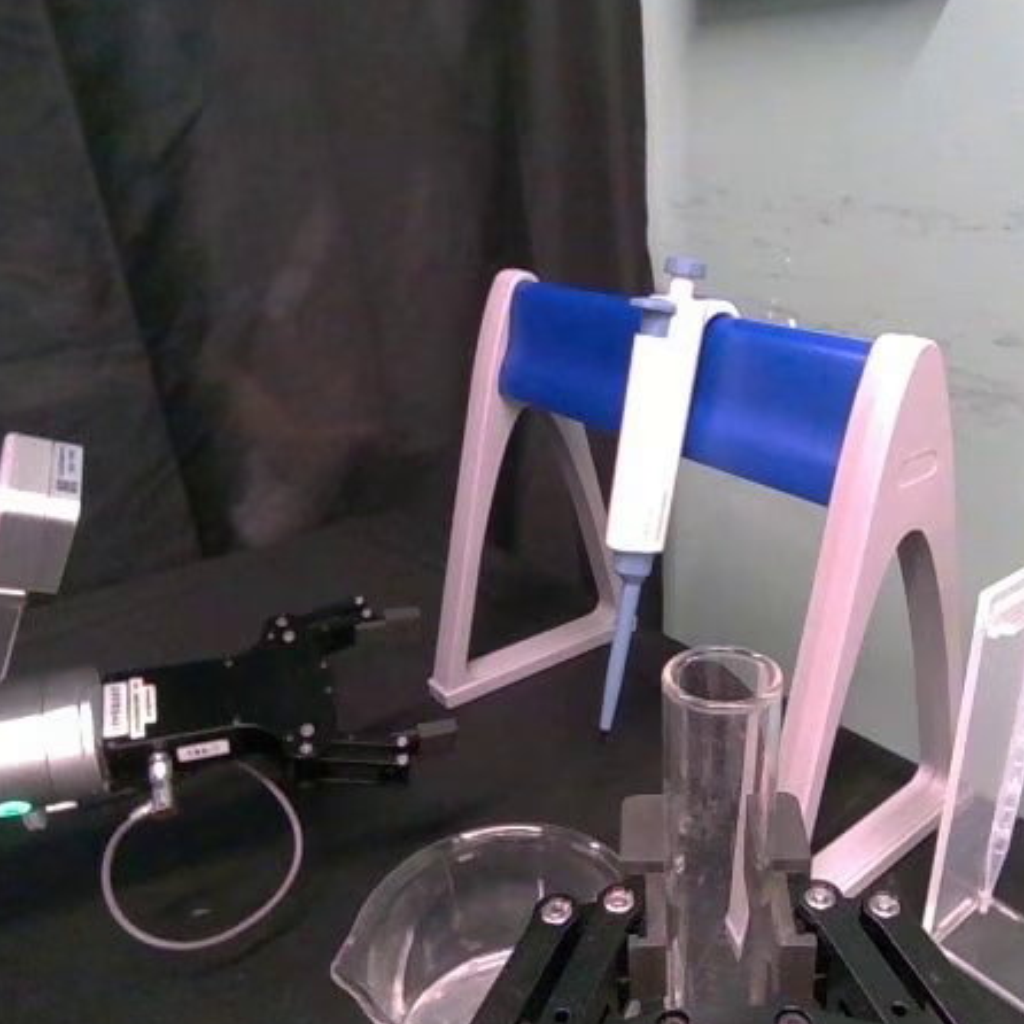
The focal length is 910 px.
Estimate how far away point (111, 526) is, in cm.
74.7
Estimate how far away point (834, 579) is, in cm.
36.6
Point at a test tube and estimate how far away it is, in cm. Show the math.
Position in the image: (722, 689)
Opposite edges: (666, 828), (768, 828)
Apparent span = 768 - 666 = 102 px
True span ≈ 1.6 cm
Depth = focal length × true span / apparent span = 910 × 1.6 / 102 = 14.3 cm
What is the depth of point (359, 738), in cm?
42.3
